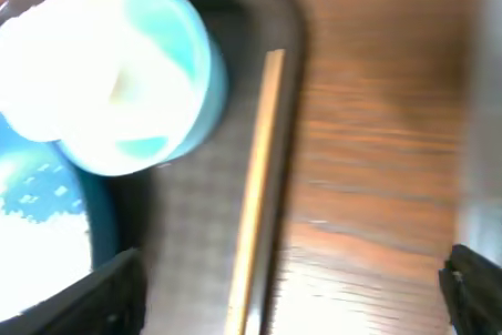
**To point the jaws dead-on at the light blue bowl at 177,81, how much should they move horizontally and vertically in the gripper's frame? Measure in metres. Answer in JSON. Positive means right and up.**
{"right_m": -0.071, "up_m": 0.015}

**Distance the end effector must still advance to draw level with the light blue bowl at 177,81? Measure in metres. Answer in JSON.**
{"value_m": 0.152}

